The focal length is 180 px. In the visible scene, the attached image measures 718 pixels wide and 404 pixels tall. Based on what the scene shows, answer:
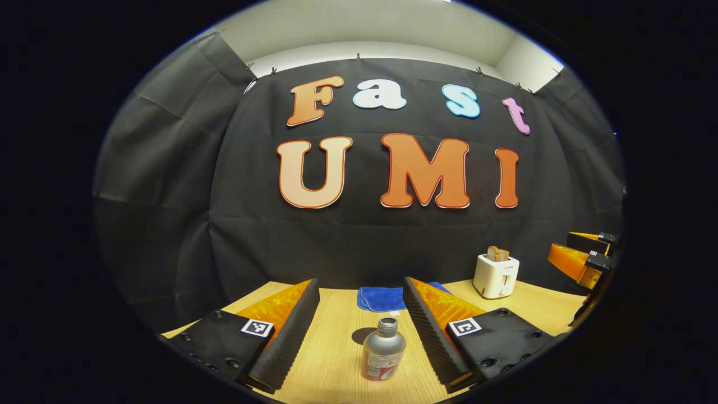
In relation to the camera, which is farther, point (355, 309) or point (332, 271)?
point (332, 271)

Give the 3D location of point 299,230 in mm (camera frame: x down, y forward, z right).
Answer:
(96, 585, -200)

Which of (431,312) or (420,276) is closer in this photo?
(431,312)

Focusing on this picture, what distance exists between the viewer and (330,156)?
58.6 centimetres

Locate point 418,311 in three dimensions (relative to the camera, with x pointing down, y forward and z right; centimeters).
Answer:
(8.0, 9.6, 4.0)

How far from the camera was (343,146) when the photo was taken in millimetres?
588

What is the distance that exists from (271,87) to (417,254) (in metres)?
1.053

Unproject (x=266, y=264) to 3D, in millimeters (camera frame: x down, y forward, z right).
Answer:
(252, 580, -345)

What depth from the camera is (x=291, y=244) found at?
22.99 inches

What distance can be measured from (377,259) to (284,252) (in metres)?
0.333

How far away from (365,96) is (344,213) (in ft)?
1.735

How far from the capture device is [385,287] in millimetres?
589

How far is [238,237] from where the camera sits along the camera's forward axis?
0.574 m

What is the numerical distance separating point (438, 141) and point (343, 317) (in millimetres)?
725

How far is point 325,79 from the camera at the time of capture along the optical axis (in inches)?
23.53

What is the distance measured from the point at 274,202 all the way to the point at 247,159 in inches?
9.48

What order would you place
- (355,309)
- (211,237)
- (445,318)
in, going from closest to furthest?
(445,318) → (355,309) → (211,237)

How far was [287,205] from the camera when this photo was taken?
1.922 ft

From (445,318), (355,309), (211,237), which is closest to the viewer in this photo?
(445,318)

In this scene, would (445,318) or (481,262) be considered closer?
(445,318)

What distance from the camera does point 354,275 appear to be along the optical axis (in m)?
0.588

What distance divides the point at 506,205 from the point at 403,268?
50.1cm

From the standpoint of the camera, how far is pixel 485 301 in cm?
38.8
